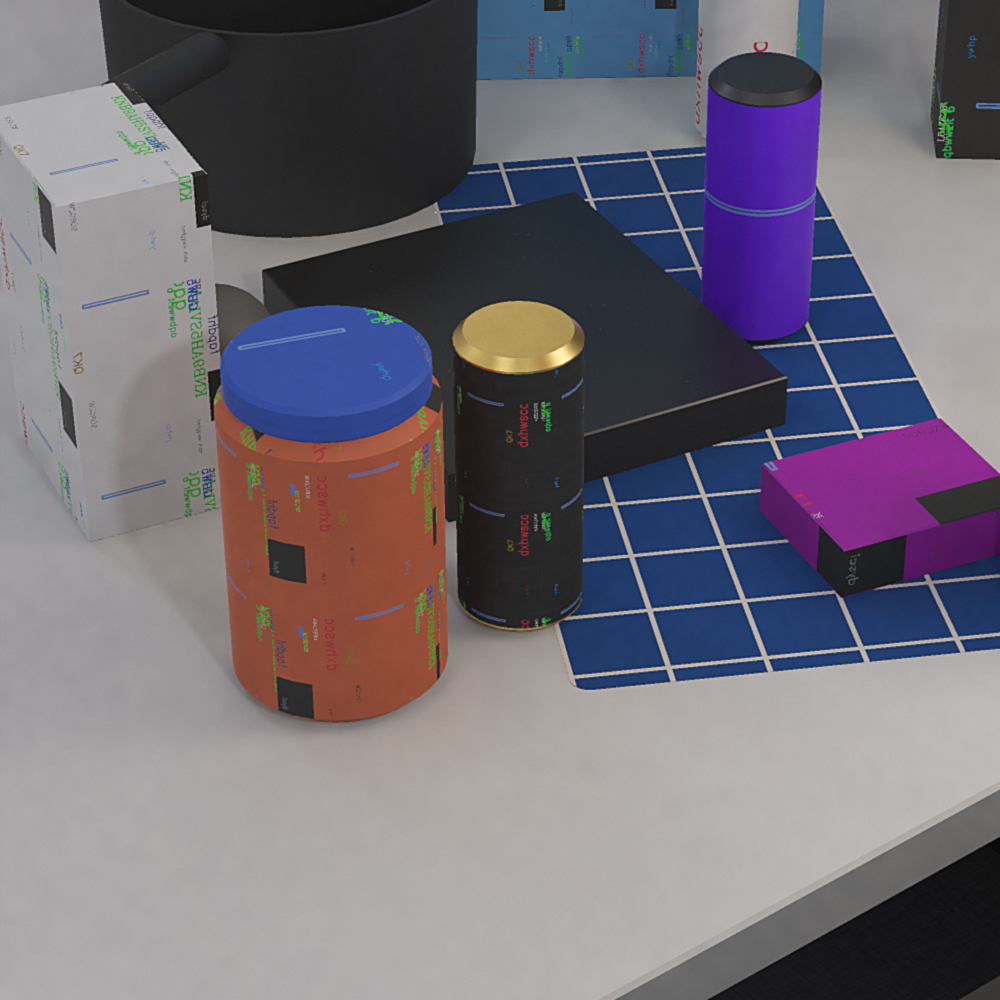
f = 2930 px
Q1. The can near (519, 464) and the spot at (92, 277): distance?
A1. 198 mm

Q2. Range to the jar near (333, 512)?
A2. 1116 mm

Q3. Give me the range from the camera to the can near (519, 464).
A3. 1177 mm

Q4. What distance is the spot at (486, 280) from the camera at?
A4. 1423 mm

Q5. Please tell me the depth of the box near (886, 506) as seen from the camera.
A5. 1258 mm

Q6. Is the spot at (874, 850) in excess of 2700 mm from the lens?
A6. no

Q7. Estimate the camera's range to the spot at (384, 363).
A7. 1124 mm

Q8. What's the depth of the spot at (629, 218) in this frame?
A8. 1530 mm

